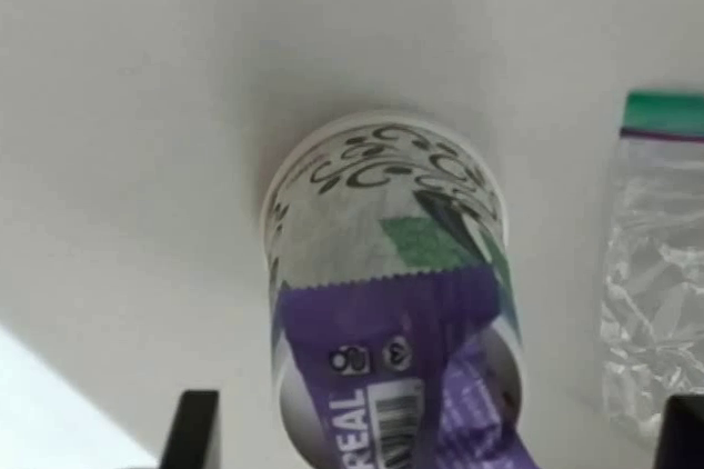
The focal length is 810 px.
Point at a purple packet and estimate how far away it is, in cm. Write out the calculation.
Position in the image: (405, 412)
Edge pixels: (327, 442), (497, 395)
Size in the image = √((497 - 327)² + (442 - 395)²) = 176 px
Real size ≈ 3.9 cm
Depth = focal length · real size / size in the image = 810 · 3.9 / 176 = 17.9 cm
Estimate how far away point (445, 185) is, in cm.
23.8
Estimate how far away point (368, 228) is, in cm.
20.8
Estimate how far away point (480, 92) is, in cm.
27.9
